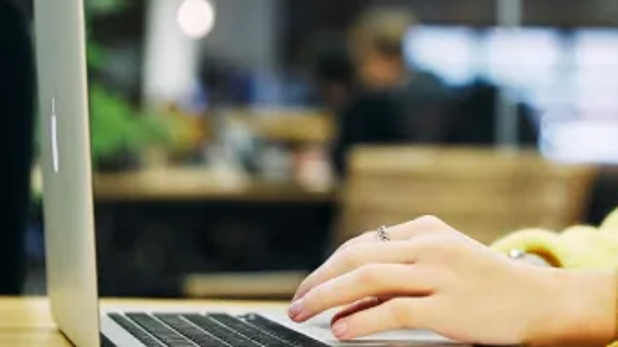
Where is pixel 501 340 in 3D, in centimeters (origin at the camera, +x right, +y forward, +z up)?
(12, 92, -10)

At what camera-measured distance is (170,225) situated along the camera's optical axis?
5.98m

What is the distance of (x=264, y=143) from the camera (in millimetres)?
7616

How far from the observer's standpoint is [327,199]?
5.76 metres

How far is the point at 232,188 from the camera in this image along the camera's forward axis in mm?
5771

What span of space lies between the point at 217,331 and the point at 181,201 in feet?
16.1

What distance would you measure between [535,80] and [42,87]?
12.8 meters

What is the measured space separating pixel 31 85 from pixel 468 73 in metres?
13.2

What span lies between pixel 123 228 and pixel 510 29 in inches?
222

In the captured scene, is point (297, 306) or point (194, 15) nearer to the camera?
point (297, 306)

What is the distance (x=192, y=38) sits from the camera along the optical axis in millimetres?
13471

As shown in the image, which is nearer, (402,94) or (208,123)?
(402,94)

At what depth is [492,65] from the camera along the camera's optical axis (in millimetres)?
14578

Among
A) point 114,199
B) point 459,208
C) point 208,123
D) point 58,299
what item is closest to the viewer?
point 58,299

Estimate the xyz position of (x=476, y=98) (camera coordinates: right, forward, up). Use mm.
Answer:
(742, 6697, 333)

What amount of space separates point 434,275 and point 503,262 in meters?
0.05

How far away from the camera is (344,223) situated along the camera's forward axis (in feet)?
15.9

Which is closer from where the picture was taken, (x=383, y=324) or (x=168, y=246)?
(x=383, y=324)

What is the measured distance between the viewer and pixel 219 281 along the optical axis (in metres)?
4.32

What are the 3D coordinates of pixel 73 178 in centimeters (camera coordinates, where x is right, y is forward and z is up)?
(-13, 86, 0)

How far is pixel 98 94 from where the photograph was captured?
499 centimetres

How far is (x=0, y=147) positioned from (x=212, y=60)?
1194 cm

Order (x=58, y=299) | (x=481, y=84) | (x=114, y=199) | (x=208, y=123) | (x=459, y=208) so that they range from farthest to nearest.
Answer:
1. (x=208, y=123)
2. (x=481, y=84)
3. (x=114, y=199)
4. (x=459, y=208)
5. (x=58, y=299)
